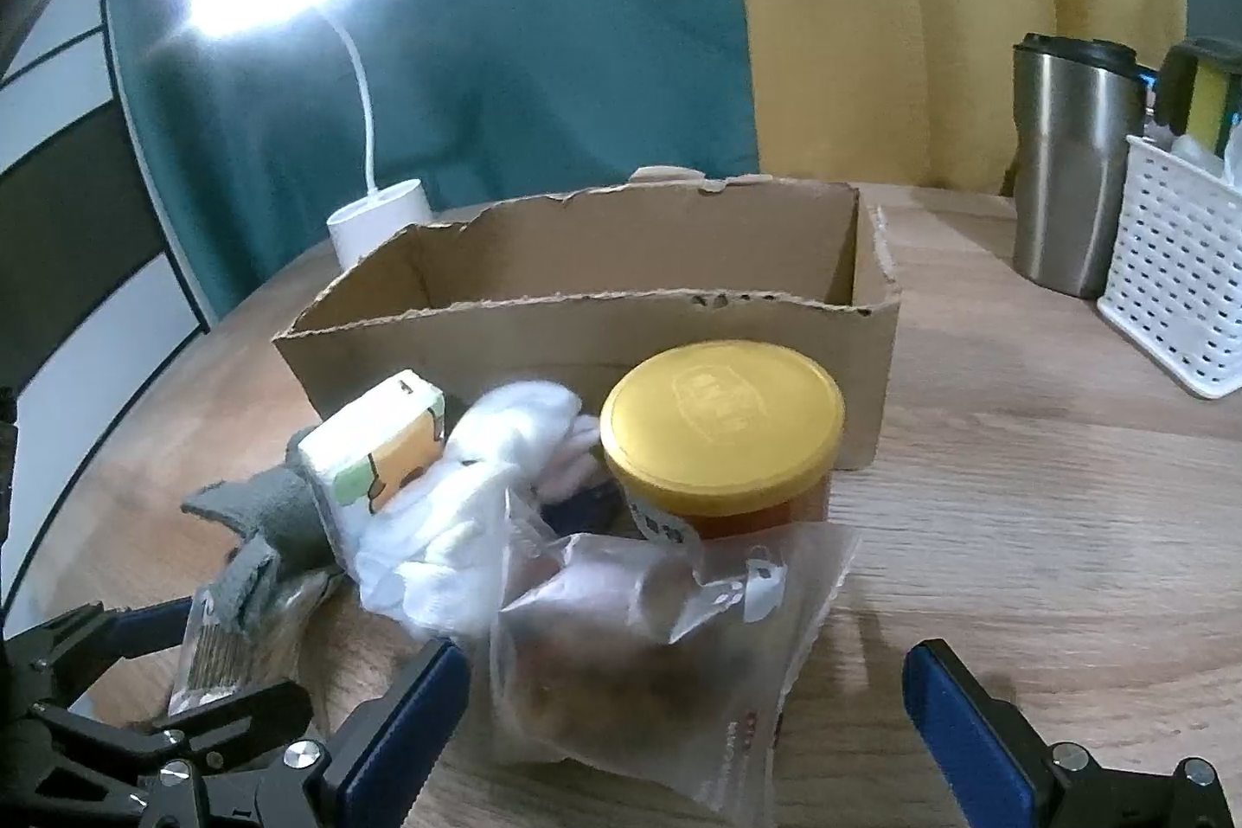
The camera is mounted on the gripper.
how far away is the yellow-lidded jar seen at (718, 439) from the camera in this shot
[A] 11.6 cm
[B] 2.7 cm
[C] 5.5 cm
[A] 11.6 cm
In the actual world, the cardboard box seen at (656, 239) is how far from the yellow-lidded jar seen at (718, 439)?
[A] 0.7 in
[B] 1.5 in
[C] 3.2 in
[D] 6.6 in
[D] 6.6 in
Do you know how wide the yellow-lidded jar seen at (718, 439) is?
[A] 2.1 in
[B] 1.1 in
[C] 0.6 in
[A] 2.1 in
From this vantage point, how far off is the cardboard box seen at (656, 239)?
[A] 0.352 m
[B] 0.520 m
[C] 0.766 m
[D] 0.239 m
[D] 0.239 m
